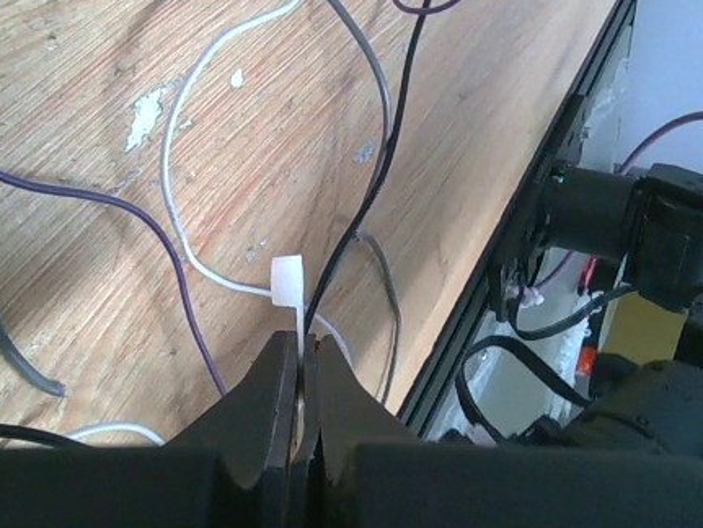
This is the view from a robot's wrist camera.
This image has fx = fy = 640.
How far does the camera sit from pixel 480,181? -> 0.390 meters, roughly.
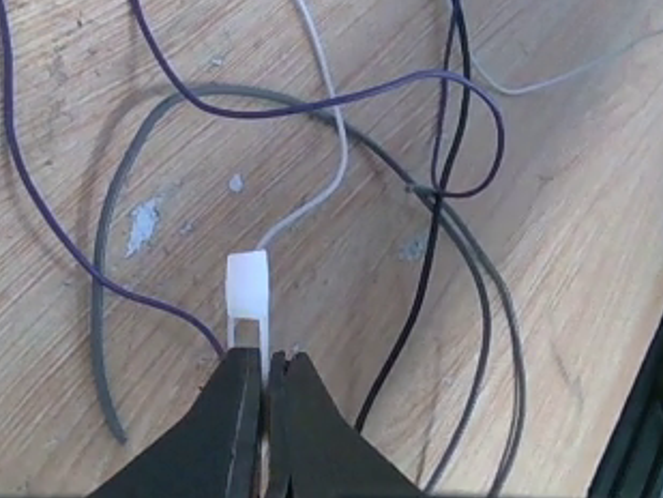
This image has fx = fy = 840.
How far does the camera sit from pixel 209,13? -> 0.237 meters, roughly.
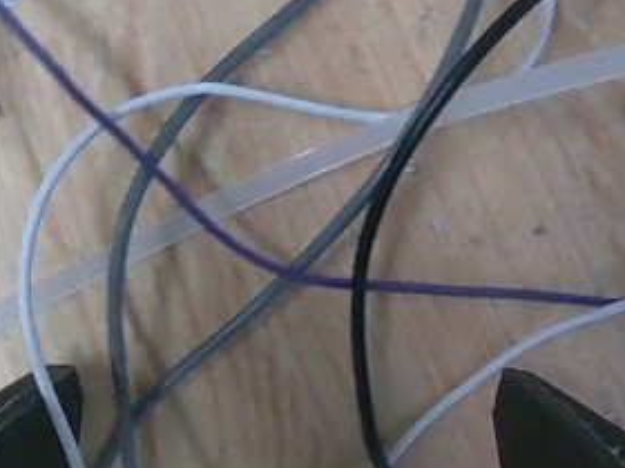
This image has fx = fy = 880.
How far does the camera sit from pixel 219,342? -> 0.155 meters, roughly.
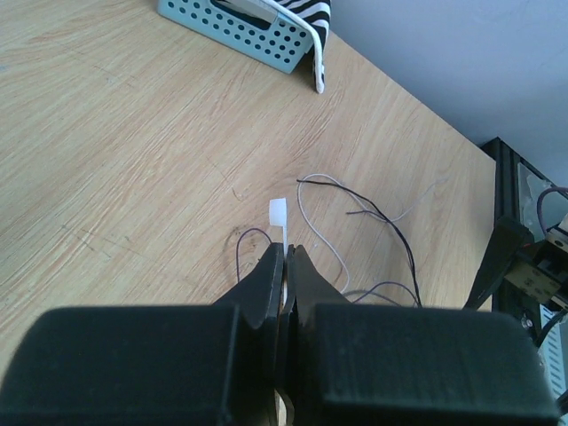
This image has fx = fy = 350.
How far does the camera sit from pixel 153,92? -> 0.383 meters, roughly.
